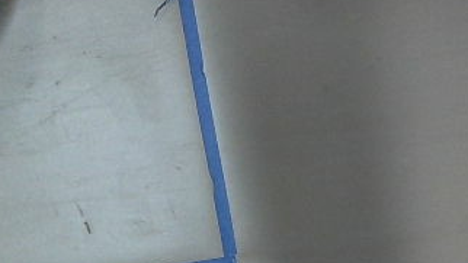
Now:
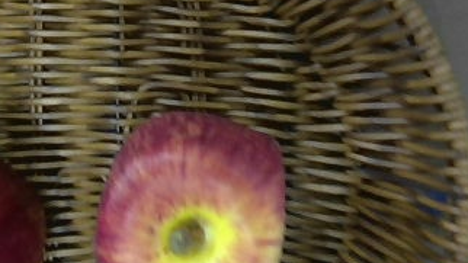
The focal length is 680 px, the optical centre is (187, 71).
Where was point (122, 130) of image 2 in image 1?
out of view
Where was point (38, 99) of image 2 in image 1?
out of view
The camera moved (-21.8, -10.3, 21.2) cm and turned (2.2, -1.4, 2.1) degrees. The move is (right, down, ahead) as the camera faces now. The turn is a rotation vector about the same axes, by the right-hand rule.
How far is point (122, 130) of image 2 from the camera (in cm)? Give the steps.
Same point in image 1: out of view, so can't triangulate
Depth ≈ 28.4 cm
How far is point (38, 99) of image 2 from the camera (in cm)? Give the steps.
Same point in image 1: out of view, so can't triangulate
Depth ≈ 28.4 cm
